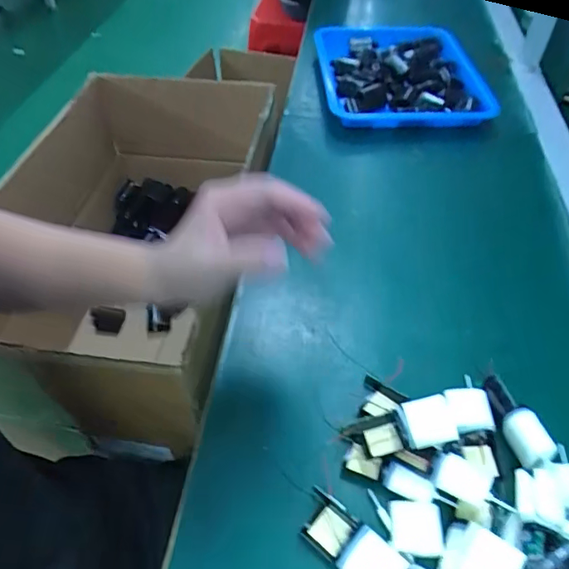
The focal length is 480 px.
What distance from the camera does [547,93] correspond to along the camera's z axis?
814 millimetres

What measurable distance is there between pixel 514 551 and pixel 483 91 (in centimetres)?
65.5

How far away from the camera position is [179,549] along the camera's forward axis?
364 mm

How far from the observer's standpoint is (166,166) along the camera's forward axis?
34.79 inches

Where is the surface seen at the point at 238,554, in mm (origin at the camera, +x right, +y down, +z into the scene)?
(-35, 204, 362)

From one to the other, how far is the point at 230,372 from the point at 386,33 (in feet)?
2.37

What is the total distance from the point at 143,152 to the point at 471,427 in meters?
0.71

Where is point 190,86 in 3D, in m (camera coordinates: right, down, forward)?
(-0.139, -0.292, 0.707)

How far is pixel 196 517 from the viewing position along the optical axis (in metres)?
0.38

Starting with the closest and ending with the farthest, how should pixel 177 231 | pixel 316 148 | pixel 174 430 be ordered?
pixel 177 231, pixel 174 430, pixel 316 148

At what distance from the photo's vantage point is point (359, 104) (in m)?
0.80

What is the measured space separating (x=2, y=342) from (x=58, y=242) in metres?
0.12

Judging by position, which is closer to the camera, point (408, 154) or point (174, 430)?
point (174, 430)

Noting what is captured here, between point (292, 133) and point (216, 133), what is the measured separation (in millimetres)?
152

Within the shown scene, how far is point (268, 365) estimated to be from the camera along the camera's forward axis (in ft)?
1.55

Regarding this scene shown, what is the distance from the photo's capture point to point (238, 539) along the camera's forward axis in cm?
36.9

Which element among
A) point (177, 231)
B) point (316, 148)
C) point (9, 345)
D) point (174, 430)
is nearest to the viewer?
point (177, 231)

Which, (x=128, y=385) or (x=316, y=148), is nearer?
(x=128, y=385)

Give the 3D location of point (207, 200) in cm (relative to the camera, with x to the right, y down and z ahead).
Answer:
(-5.8, -6.4, 36.2)

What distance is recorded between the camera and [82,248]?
0.39m

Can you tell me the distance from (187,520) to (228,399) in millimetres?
111

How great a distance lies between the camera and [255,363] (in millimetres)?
474

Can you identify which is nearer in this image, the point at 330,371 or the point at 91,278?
the point at 91,278
